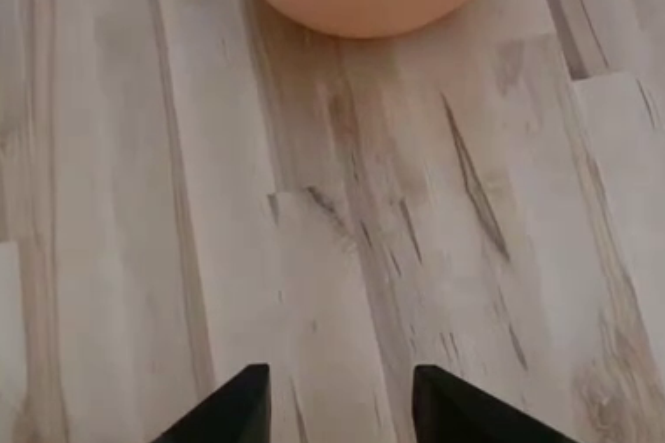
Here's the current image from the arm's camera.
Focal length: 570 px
Project the fingertip-to-orange bowl near (x=349, y=6) vector onto the approach axis: how long is it? -> About 19.3 centimetres.
Relative to my fingertips, how far to the side is the orange bowl near (x=349, y=6)? -> Right: 1.7 centimetres.
For the hand to aim right at the orange bowl near (x=349, y=6), up or down according to its camera? -> Up.
